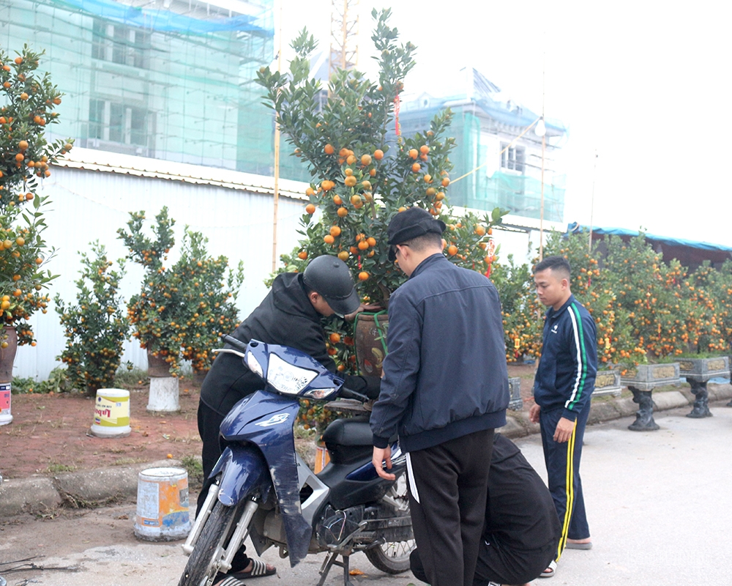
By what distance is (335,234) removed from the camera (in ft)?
13.4

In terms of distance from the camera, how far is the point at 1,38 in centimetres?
1082

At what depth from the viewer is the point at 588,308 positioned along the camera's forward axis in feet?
30.5

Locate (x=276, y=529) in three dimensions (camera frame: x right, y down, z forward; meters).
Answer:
(-0.42, 1.11, 3.34)

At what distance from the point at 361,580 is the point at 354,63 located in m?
22.9

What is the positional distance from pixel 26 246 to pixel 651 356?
9.70 meters

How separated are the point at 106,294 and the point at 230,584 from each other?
6437 millimetres

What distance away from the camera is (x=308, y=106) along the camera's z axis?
4.30 meters

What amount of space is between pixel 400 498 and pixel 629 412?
24.8 feet

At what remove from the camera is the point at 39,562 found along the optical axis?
402 cm

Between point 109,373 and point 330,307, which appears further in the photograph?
point 109,373

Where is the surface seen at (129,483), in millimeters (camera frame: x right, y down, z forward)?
(-1799, 1453, 5406)

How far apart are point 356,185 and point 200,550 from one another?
213cm

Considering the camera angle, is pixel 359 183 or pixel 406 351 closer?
pixel 406 351

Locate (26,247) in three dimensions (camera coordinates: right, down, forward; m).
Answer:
(-2.05, -0.28, 4.29)

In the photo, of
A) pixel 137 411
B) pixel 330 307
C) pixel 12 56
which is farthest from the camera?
pixel 12 56

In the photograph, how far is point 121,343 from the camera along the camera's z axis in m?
8.98

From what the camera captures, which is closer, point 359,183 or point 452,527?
point 452,527

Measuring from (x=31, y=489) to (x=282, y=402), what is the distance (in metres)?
2.75

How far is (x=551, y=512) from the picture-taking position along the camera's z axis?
342 cm

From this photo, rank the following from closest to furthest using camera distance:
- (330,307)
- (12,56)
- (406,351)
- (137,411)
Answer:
(406,351), (330,307), (137,411), (12,56)

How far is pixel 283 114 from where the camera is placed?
14.3 feet

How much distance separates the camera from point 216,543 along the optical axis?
3.03 metres
